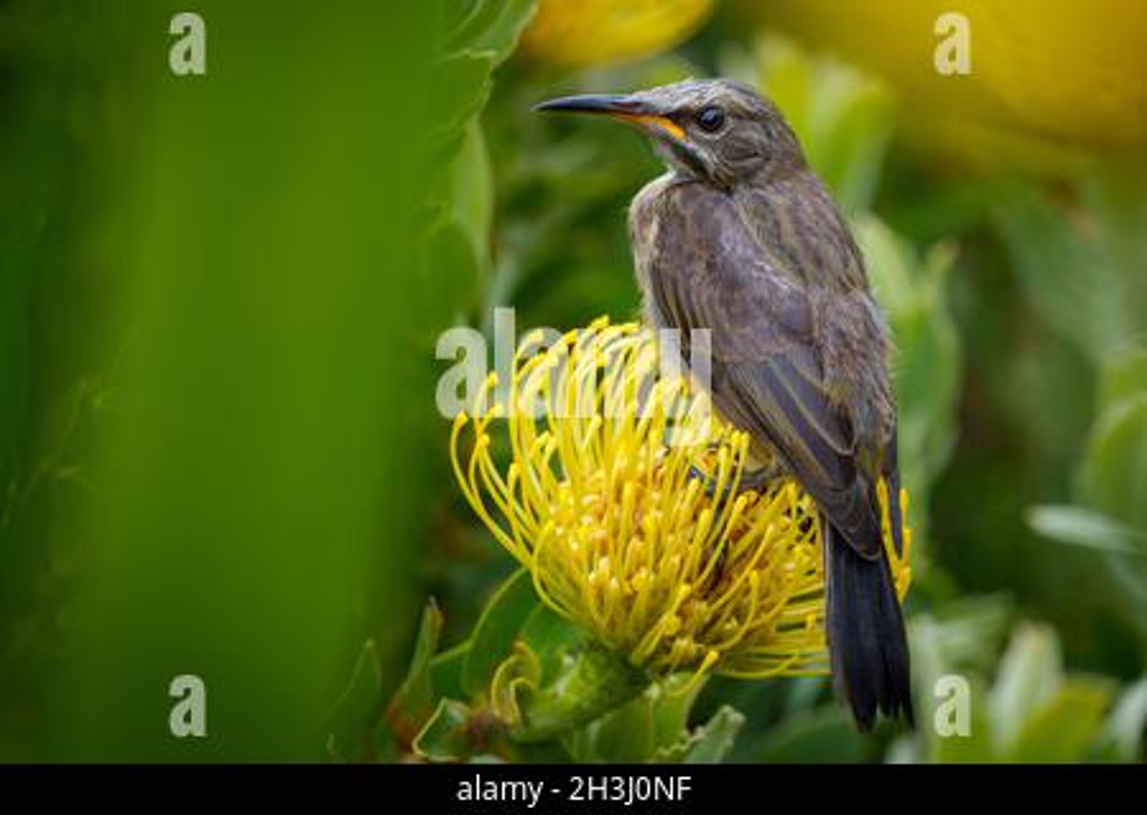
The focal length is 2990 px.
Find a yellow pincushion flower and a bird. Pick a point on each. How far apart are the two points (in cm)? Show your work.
Yellow pincushion flower: at (646, 510), depth ~ 68.1 cm
Bird: at (781, 340), depth ~ 71.9 cm
Difference in the image plane ~ 5.2 cm
Depth difference = 71.9 - 68.1 = 3.8 cm
Distance = sqrt(difference in the image plane**2 + depth difference**2) = sqrt(5.2**2 + 3.8**2) = 6.4 cm
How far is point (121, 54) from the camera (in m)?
0.639
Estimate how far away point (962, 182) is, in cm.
94.1
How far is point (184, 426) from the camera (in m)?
0.564
